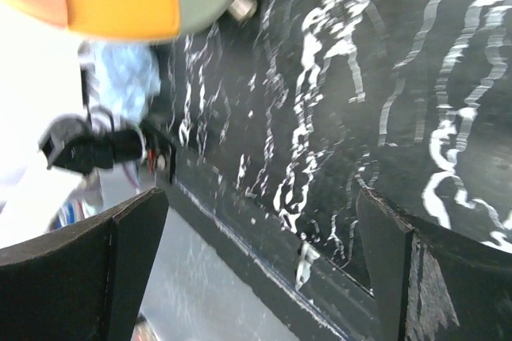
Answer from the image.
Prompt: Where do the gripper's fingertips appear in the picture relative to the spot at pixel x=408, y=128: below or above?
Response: Below.

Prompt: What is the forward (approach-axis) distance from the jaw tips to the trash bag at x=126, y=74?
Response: 0.324 m.

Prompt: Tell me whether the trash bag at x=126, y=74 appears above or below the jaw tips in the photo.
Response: Above.

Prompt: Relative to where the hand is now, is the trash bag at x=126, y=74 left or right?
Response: Left.

